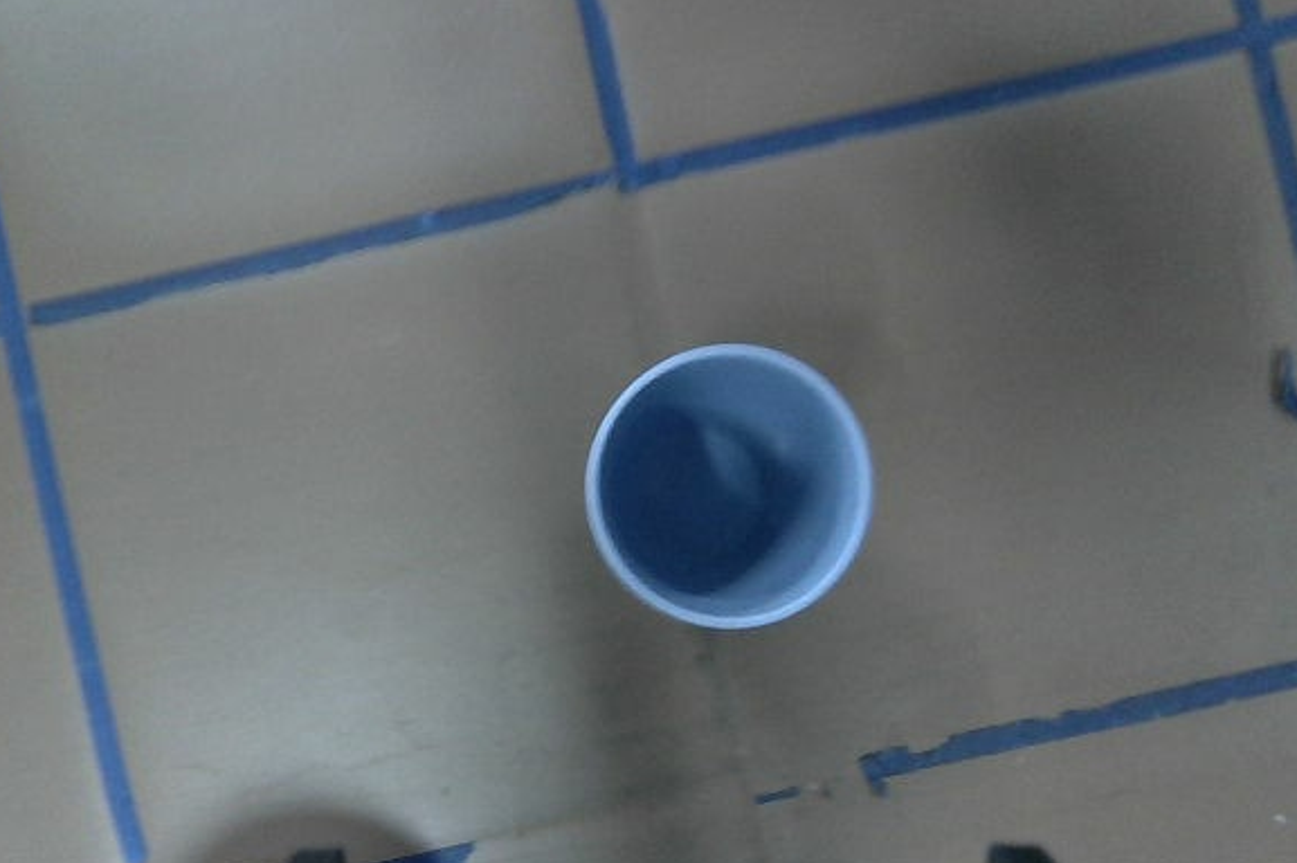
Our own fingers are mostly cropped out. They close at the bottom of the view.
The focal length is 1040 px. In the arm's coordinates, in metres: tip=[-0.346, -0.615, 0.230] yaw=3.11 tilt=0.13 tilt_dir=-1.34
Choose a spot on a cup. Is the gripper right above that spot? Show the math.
Cup: at (727, 475)
Spot straight below the gripper: (645, 651)
Offset right in the picture ≈ 0.031 m
Offset up in the picture ≈ 0.065 m
Picture right, in the arm's axes = (cos(yaw), sin(yaw)) = (cos(3.11), sin(3.11)) = (-1.000, 0.032)
Picture up, in the arm's axes = (-sin(yaw), cos(yaw)) = (-0.032, -1.000)
Move = offset right * picture right + offset up * picture up = 0.031 * (-1.000, 0.032) + 0.065 * (-0.032, -1.000) = (-0.033, -0.064) m
New position = tip + move = (-0.346, -0.615) + (-0.033, -0.064) = (-0.379, -0.679) m
Distance to move = sqrt((-0.033)^2 + (-0.064)^2) = 0.072 m
Lined up (within 0.02 m)? 0.072 >= 0.02, so no
